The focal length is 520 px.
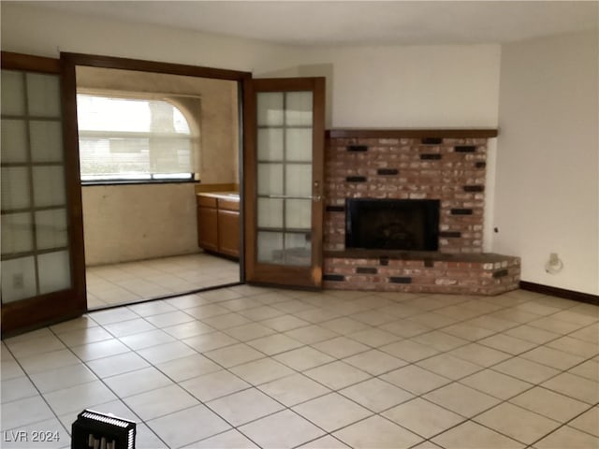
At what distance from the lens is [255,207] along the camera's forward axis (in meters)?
5.22

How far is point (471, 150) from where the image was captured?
5.31 meters

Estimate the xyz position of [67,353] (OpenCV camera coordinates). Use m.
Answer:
(-1.55, 0.86, 3.49)

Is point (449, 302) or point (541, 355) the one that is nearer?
point (541, 355)

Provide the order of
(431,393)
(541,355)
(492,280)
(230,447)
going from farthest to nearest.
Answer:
(492,280)
(541,355)
(431,393)
(230,447)

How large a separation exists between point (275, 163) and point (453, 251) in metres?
2.06

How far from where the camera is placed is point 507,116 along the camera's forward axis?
17.0 ft

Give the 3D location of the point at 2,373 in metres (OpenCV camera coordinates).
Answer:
(-1.79, 0.90, 3.15)

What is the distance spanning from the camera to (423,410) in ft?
9.02

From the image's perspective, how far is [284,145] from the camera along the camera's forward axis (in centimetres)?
513

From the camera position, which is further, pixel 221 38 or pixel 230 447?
pixel 221 38

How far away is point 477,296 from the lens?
16.2 ft

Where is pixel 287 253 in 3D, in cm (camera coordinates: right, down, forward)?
(-12, 30, 525)

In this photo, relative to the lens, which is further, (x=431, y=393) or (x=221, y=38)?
(x=221, y=38)

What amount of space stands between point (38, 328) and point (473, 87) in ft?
14.8

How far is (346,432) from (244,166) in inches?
125

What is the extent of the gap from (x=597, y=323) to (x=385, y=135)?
2.51 meters

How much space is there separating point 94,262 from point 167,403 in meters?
3.97

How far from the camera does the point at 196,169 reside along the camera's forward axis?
275 inches

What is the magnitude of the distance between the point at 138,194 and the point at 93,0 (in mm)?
3107

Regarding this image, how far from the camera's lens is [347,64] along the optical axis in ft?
17.5

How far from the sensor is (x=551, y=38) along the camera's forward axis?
15.6ft

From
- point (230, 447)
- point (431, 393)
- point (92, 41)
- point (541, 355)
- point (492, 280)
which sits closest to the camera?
point (230, 447)
